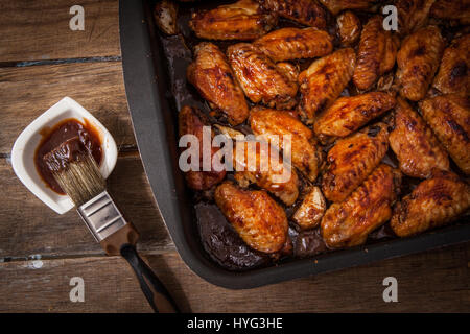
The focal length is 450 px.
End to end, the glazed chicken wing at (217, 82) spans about 3.0 inches.
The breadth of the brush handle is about 0.6 inches.
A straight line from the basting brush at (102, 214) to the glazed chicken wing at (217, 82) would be 5.9 inches long.
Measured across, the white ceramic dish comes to 3.2 inches.
